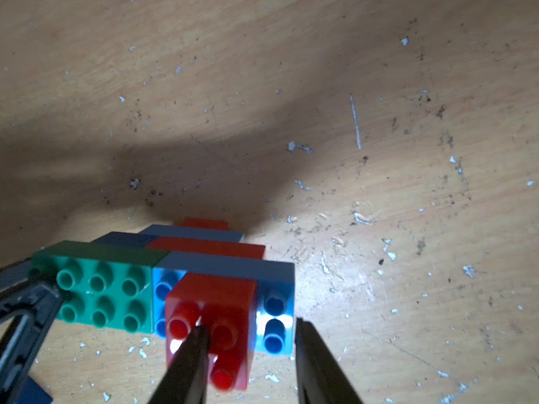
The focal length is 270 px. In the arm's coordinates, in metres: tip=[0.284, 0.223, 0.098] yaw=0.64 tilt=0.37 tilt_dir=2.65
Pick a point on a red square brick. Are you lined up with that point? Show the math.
Red square brick: at (215, 300)
Where the gripper would land: (246, 338)
Offset right in the picture ≈ -0.010 m
Offset up in the picture ≈ 0.014 m
Picture right, in the arm's axes = (cos(yaw), sin(yaw)) = (cos(0.64), sin(0.64)) = (0.802, 0.597)
Picture up, in the arm's axes = (-sin(yaw), cos(yaw)) = (-0.597, 0.802)
Move = offset right × picture right + offset up × picture up = -0.010 × (0.802, 0.597) + 0.014 × (-0.597, 0.802) = (-0.016, 0.005) m
Target = tip + move = (0.284, 0.223) + (-0.016, 0.005) = (0.268, 0.228) m
Distance to move = √((-0.016)² + 0.005²) = 0.017 m
Lined up (within 0.02 m)? 0.017 < 0.02, so yes
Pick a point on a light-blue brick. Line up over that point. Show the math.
Light-blue brick: at (276, 308)
Where the gripper would land: (246, 338)
Offset right in the picture ≈ 0.010 m
Offset up in the picture ≈ 0.004 m
Picture right, in the arm's axes = (cos(yaw), sin(yaw)) = (cos(0.64), sin(0.64)) = (0.802, 0.597)
Picture up, in the arm's axes = (-sin(yaw), cos(yaw)) = (-0.597, 0.802)
Move = offset right × picture right + offset up × picture up = 0.010 × (0.802, 0.597) + 0.004 × (-0.597, 0.802) = (0.006, 0.009) m
Target = tip + move = (0.284, 0.223) + (0.006, 0.009) = (0.290, 0.232) m
Distance to move = √(0.006² + 0.009²) = 0.011 m
Lined up already (within 0.02 m)? 0.011 < 0.02, so yes
